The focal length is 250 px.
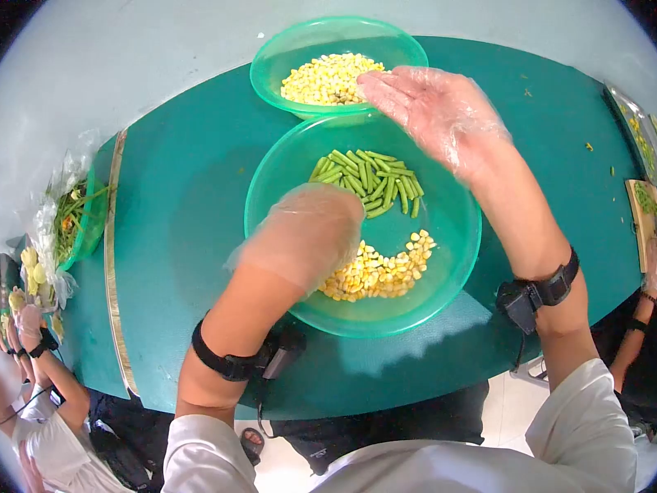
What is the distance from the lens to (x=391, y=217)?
0.992 feet

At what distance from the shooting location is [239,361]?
202 mm

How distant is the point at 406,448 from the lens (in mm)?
309

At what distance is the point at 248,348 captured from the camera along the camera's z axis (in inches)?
7.69

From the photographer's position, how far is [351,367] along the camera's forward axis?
275mm

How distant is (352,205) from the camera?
22.0 centimetres

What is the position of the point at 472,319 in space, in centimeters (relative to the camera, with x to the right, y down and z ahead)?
(18.5, 9.1, 27.6)

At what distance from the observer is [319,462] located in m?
0.345

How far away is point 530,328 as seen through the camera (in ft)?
0.680

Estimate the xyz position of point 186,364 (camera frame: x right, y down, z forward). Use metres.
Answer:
(-0.147, 0.119, 0.209)

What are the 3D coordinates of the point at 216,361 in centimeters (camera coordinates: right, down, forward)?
(-10.3, 10.4, 19.7)

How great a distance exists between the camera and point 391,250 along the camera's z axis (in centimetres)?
29.7
